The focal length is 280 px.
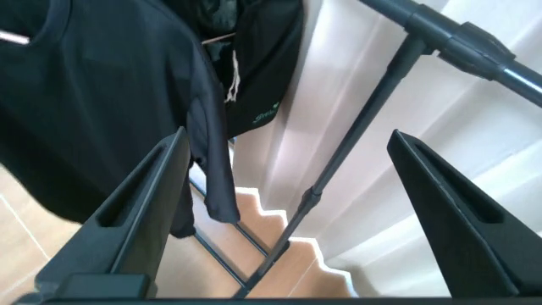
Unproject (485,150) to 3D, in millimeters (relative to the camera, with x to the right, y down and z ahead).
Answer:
(416, -4, 518)

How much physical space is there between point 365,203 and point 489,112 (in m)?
0.476

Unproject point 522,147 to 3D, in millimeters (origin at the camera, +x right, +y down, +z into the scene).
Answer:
(442, -8, 468)

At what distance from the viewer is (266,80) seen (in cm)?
62.6

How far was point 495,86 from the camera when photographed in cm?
46.1

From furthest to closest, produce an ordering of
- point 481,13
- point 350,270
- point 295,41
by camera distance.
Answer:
point 350,270 → point 295,41 → point 481,13

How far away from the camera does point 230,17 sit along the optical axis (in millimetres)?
505

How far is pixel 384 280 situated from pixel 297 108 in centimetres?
72.5

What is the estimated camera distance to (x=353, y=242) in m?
1.017

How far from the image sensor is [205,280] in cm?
112.2

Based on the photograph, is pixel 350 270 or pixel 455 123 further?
pixel 350 270

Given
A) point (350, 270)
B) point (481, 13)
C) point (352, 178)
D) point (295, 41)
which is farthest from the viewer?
point (350, 270)

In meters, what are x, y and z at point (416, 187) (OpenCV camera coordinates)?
(0.068, 0.016, 0.125)

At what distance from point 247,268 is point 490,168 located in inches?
38.11

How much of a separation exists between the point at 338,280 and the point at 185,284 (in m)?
0.673

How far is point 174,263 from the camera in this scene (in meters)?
1.131

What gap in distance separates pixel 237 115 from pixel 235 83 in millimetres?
123

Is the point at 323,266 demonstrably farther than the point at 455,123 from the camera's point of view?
Yes

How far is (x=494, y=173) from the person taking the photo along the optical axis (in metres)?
0.532

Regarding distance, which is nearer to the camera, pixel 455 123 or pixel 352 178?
pixel 455 123

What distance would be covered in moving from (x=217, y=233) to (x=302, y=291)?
455 mm

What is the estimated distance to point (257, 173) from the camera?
1.191m

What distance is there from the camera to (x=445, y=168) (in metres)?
0.116
